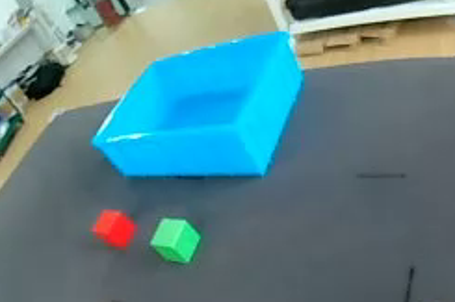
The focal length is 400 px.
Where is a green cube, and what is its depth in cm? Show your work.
Position in the image: (177, 239)
Opposite edges: (156, 230), (196, 250)
Size in pixels = sqrt((196 - 156)^2 + (250 - 230)^2) = 45 px
Physical size: about 4.3 cm
Distance = focal length * physical size / size in pixels = 400 * 4.3 / 45 = 38.2 cm
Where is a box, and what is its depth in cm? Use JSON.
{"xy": [177, 160], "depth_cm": 42.1}
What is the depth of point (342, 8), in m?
1.79
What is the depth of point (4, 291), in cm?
44.7
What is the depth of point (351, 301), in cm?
27.8
